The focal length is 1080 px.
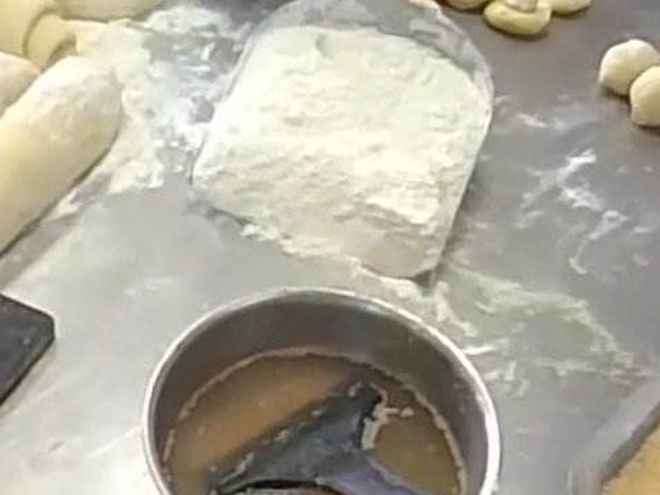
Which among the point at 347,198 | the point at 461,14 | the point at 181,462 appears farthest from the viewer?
the point at 461,14

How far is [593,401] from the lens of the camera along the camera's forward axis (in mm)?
649

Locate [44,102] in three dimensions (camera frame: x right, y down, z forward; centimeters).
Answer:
(-18.9, -9.7, 71.0)

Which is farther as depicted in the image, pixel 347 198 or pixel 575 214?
pixel 575 214

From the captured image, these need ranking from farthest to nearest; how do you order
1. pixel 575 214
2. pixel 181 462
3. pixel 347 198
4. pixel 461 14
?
1. pixel 461 14
2. pixel 575 214
3. pixel 347 198
4. pixel 181 462

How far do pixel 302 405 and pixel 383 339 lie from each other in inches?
2.05

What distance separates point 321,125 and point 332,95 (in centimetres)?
3.3

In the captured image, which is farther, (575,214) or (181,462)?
(575,214)

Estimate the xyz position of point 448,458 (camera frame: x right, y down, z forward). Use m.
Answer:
(0.057, 0.101, 0.522)

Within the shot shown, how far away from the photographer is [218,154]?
711 mm

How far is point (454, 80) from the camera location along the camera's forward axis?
0.763 m

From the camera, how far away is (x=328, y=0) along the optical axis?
0.789m

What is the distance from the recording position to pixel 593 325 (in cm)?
68.8

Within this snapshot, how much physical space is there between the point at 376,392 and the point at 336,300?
5.3 centimetres

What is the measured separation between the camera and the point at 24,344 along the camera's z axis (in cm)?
61.4

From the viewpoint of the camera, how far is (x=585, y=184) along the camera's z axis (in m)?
0.795

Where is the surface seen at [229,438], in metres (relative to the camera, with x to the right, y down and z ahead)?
(-0.048, 0.091, 0.517)

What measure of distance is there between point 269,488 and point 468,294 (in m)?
0.246

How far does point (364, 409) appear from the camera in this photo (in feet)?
1.760

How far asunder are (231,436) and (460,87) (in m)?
0.346

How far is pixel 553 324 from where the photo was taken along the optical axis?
2.258 ft

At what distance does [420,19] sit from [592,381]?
29.5 cm
